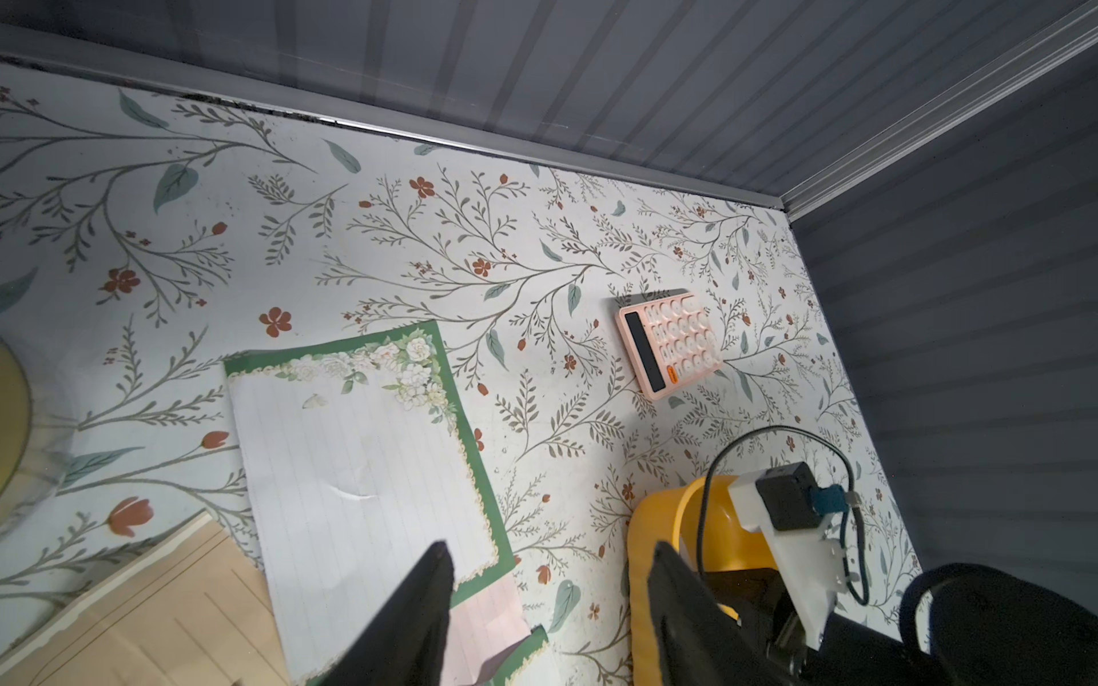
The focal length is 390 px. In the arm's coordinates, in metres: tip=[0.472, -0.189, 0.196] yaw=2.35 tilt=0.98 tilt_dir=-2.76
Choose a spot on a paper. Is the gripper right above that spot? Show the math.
Paper: at (368, 479)
Going straight down, the gripper lands at: (403, 536)
Error right in the image ~ -0.024 m
Error up in the image ~ 0.030 m
Image right, in the arm's axes = (cos(yaw), sin(yaw)) = (cos(2.35), sin(2.35)) = (-0.703, 0.711)
Image up, in the arm's axes = (-sin(yaw), cos(yaw)) = (-0.711, -0.703)
Move = error right * image right + error up * image up = -0.024 * (-0.703, 0.711) + 0.030 * (-0.711, -0.703) = (-0.004, -0.038) m
New position = tip + move = (0.472, -0.189) + (-0.004, -0.038) = (0.468, -0.227) m
Distance to move = sqrt((-0.004)**2 + (-0.038)**2) = 0.038 m
Lined up (within 0.02 m)? 0.038 >= 0.02, so no
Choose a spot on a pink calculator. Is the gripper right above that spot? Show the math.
Pink calculator: at (669, 336)
Going straight down, the gripper lands at: (403, 536)
Error right in the image ~ 0.231 m
Error up in the image ~ 0.167 m
Image right, in the arm's axes = (cos(yaw), sin(yaw)) = (cos(2.35), sin(2.35)) = (-0.703, 0.711)
Image up, in the arm's axes = (-sin(yaw), cos(yaw)) = (-0.711, -0.703)
Move = error right * image right + error up * image up = 0.231 * (-0.703, 0.711) + 0.167 * (-0.711, -0.703) = (-0.281, 0.047) m
New position = tip + move = (0.472, -0.189) + (-0.281, 0.047) = (0.191, -0.142) m
Distance to move = sqrt((-0.281)**2 + 0.047**2) = 0.285 m
Lined up (within 0.02 m)? 0.285 >= 0.02, so no
